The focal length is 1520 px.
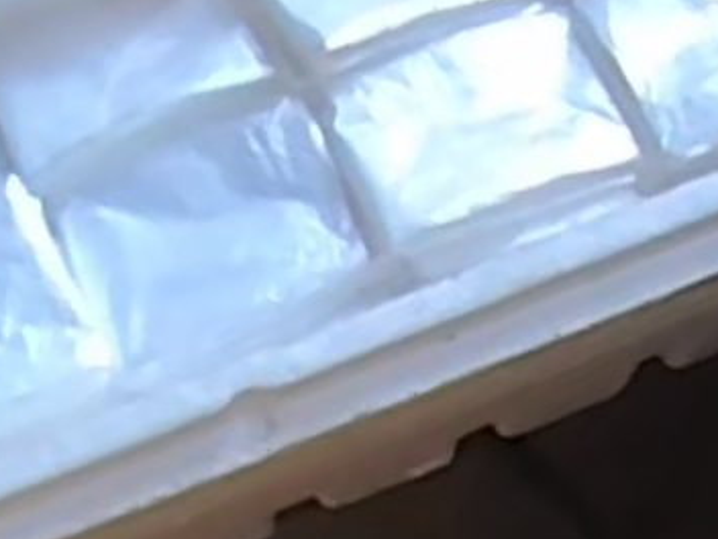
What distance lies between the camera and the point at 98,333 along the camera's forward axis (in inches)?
16.98

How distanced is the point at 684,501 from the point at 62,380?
1.919 feet

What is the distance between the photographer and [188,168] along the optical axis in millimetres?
458

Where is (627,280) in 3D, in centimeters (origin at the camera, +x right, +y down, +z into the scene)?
(7.6, 0.3, 42.6)

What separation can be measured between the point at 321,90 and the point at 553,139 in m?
0.07

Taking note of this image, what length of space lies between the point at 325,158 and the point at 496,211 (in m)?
0.05

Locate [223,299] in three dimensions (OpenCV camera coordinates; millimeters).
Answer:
(-37, 8, 434)

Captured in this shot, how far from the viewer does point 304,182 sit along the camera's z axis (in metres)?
0.45

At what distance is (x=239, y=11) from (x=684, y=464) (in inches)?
21.38

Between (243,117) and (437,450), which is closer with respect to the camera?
(243,117)

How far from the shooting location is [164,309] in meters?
0.44

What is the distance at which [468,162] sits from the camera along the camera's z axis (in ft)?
1.43

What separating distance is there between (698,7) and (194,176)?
0.16 metres

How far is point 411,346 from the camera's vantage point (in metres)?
0.42

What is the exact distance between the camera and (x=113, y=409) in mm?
419

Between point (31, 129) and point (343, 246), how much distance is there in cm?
10.6

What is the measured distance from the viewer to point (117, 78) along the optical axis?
47.4 cm

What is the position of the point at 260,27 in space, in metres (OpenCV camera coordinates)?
(-0.029, -0.073, 0.473)

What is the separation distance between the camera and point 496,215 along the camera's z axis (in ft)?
1.40
